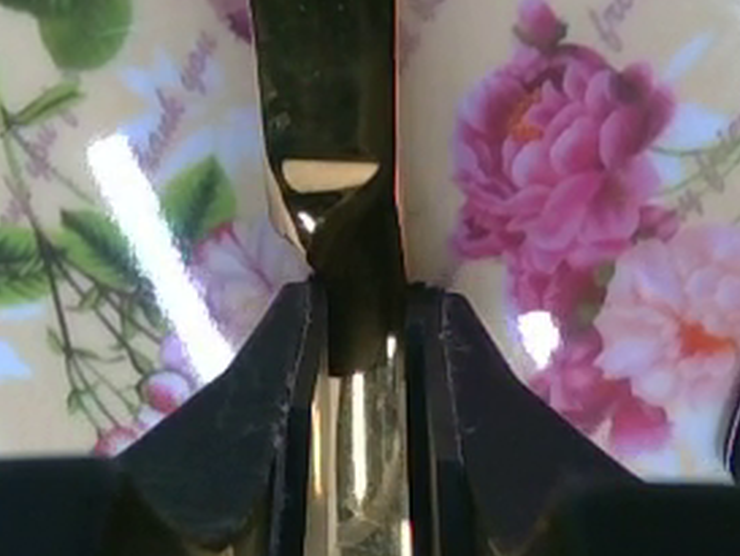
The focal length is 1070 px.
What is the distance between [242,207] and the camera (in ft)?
0.49

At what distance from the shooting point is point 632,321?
0.15 m

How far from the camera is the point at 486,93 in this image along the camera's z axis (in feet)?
0.45

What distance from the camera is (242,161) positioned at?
147 mm

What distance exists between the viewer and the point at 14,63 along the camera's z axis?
144 millimetres

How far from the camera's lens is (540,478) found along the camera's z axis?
83mm

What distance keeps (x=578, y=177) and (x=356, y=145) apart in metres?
0.03

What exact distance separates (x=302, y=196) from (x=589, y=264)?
44mm

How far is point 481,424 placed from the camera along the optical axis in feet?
0.31

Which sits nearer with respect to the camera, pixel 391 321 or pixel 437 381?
pixel 437 381

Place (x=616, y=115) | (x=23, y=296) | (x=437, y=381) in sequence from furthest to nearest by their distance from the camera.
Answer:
(x=23, y=296) → (x=616, y=115) → (x=437, y=381)

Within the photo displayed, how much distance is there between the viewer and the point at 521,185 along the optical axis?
144 millimetres

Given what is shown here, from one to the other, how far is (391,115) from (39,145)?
2.11 inches

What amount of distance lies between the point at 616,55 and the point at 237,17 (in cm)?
5.0

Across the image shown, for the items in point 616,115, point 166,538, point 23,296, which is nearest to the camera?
point 166,538

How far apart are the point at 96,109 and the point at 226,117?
0.02 meters

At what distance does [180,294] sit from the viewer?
0.16 metres

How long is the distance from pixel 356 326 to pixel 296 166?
2.3 centimetres

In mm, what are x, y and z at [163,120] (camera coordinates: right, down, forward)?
(-28, -22, 145)

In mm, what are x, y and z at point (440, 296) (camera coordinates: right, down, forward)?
(9, 2, 140)

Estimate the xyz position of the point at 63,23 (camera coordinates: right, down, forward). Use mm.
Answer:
(-41, -34, 141)

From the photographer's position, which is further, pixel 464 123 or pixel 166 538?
pixel 464 123
